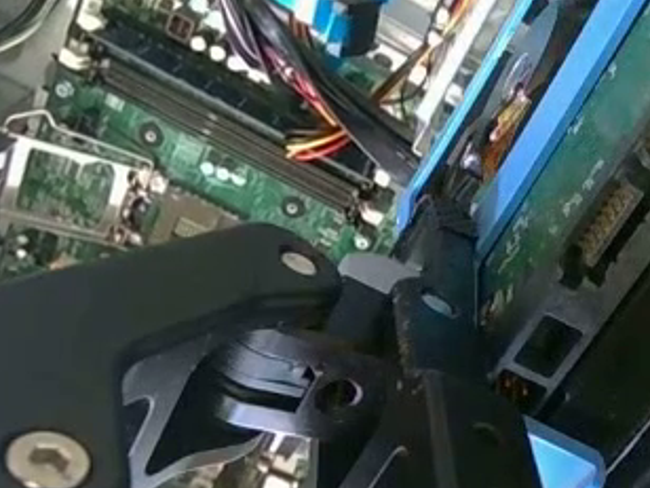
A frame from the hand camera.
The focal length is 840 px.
Prompt: In this image, which is closer: the point at (556, 453) or the point at (74, 408)? Reply in plain English.
Response: It's the point at (74, 408).

Prompt: How much depth separates the point at (427, 474) from the point at (634, 167)? Reply in plain English.
Response: Around 29 mm deeper.

Prompt: Please compute the straight-line distance between the point at (5, 366) and the point at (383, 49). Reply in plain English.
Response: It comes to 340 mm.

Prompt: Depth reading at the point at (3, 480)? Reply in plain English.
Response: Around 66 mm.

Prompt: need distance the point at (3, 480) to the point at (556, 453)
Reply in plain English.
Response: They're about 76 mm apart.

Prompt: Which object lies further away from the lens, the point at (383, 49) or the point at (5, 366)? Reply in plain English.
Response: The point at (383, 49) sits farther back.

